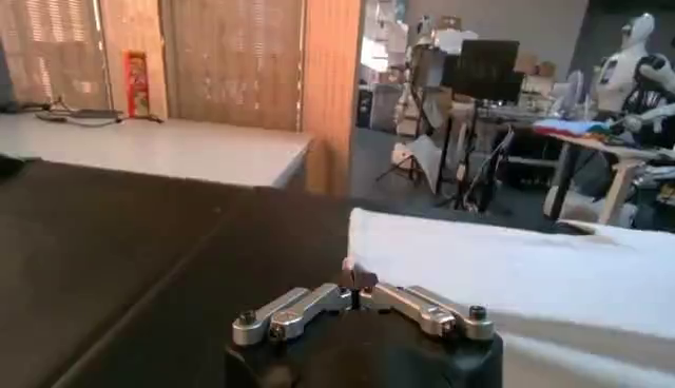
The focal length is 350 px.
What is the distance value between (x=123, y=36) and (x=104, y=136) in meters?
0.670

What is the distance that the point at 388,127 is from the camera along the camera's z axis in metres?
6.898

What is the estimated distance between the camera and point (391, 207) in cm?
58.2

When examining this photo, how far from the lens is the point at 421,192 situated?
3.364m

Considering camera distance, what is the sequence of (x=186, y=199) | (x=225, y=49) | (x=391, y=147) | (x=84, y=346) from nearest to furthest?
(x=84, y=346), (x=186, y=199), (x=225, y=49), (x=391, y=147)

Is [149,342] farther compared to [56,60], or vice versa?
[56,60]

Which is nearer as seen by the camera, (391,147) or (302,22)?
(302,22)

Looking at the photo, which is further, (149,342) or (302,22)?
(302,22)

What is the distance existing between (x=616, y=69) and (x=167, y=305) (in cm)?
330.6

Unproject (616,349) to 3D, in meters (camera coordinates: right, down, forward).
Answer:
(0.243, 0.134, 0.299)

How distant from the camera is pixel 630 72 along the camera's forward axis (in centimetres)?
248.0

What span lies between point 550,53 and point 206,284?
28.791ft

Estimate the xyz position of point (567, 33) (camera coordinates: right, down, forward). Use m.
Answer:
(4.774, -3.301, 7.078)

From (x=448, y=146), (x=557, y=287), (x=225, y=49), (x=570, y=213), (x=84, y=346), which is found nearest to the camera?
(x=84, y=346)

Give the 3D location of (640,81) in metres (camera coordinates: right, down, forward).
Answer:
(2.174, -0.800, 2.463)

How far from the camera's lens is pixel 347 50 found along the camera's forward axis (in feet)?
3.131

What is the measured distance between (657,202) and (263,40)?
332.7 cm

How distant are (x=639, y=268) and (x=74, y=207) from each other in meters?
0.757

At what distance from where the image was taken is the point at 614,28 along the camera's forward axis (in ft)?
22.301

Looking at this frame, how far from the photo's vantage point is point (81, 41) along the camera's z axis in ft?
4.536

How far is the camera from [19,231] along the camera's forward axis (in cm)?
41.0

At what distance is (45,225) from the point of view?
1.405 feet

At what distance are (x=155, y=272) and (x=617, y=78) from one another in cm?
326.5
